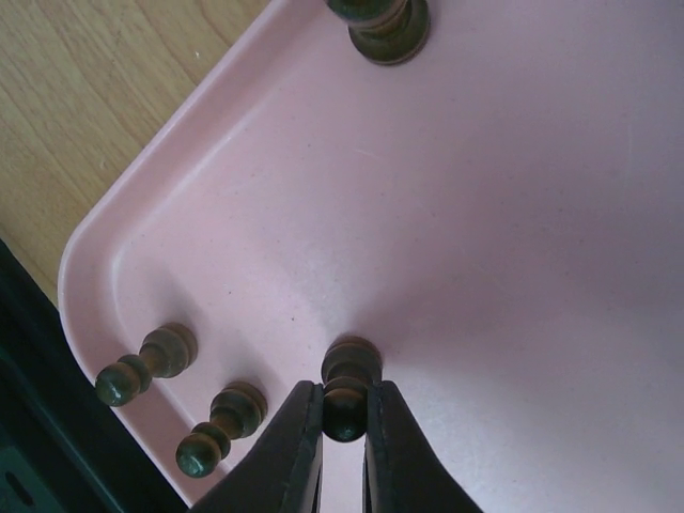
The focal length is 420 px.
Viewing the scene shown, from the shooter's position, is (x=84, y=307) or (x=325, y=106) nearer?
(x=325, y=106)

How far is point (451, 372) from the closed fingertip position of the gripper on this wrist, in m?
0.028

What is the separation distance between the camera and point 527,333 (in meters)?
0.098

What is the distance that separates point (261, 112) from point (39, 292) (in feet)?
0.408

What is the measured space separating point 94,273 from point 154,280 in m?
0.018

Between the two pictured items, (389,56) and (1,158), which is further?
(1,158)

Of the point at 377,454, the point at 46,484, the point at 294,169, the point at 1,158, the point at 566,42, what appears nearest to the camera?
the point at 377,454

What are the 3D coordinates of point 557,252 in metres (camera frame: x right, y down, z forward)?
(0.048, -0.001, 0.092)

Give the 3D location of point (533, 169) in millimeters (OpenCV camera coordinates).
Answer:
(41, -19, 90)

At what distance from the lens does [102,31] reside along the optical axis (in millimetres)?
114

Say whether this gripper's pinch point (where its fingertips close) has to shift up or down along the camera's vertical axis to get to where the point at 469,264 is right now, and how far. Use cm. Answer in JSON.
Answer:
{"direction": "up", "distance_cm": 3.2}

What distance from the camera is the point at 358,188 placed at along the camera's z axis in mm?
101

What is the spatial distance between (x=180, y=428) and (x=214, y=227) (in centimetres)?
6.6

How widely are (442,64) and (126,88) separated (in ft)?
0.282

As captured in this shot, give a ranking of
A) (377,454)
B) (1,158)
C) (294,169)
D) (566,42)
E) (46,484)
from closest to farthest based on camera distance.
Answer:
(377,454) → (566,42) → (294,169) → (1,158) → (46,484)

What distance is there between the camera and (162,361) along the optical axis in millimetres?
115

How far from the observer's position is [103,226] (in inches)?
4.48

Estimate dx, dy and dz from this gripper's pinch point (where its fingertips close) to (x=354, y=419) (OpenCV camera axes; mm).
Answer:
(1, 0, -8)

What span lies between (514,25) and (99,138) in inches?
4.46

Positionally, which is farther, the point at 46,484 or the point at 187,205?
the point at 46,484

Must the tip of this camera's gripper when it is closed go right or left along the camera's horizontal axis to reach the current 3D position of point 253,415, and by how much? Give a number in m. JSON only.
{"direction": "left", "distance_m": 0.026}

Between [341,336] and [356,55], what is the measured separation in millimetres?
69

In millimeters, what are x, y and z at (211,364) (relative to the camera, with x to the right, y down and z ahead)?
(-39, 33, 125)

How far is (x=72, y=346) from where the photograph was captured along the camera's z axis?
0.122 m

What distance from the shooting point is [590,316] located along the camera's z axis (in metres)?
0.093

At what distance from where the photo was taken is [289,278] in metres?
0.112

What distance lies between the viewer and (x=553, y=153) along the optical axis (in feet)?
0.290
